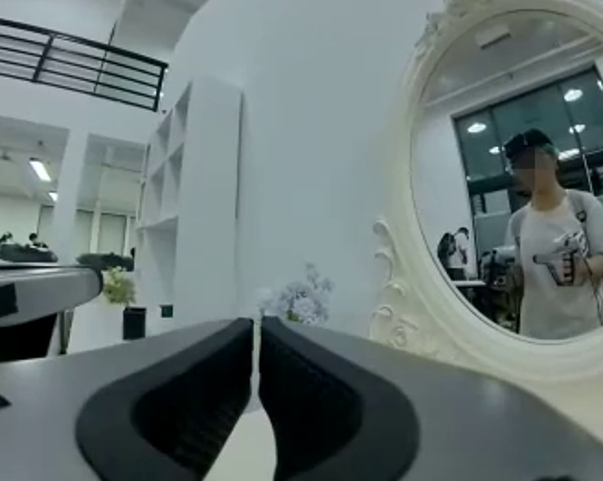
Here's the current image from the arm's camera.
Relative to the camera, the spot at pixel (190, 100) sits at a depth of 41 inches.
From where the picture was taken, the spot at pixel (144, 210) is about 62 inches away.
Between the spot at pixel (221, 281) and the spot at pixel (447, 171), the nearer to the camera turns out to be the spot at pixel (447, 171).
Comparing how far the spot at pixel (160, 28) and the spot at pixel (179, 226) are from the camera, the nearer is the spot at pixel (179, 226).
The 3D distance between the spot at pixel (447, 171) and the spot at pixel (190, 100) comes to 41 inches.
